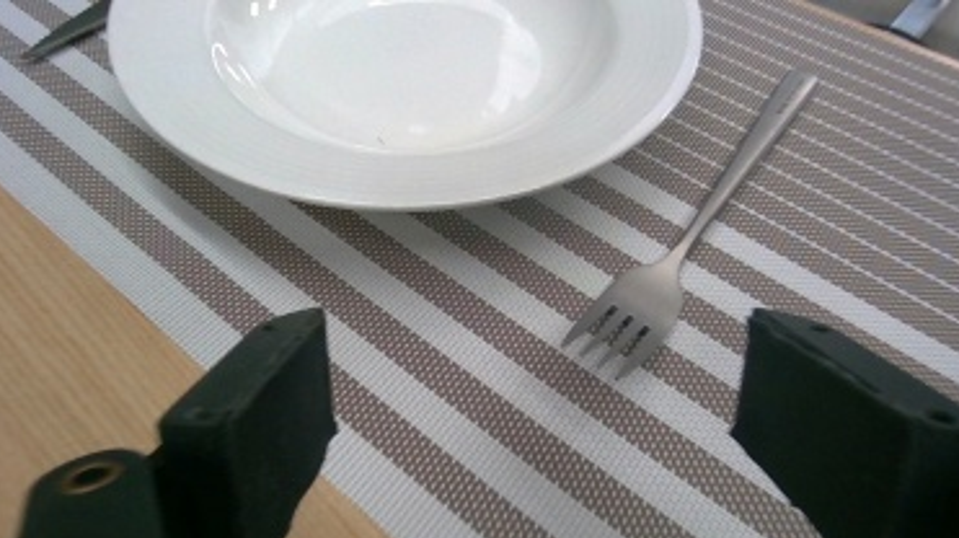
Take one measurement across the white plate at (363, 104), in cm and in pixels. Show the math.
True size ≈ 16.8 cm
Opposite edges: (135, 104), (675, 104)
Size in pixels = 675 − 135 = 540 px
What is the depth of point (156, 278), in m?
0.182
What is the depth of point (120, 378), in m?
0.164
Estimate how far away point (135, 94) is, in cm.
17.3
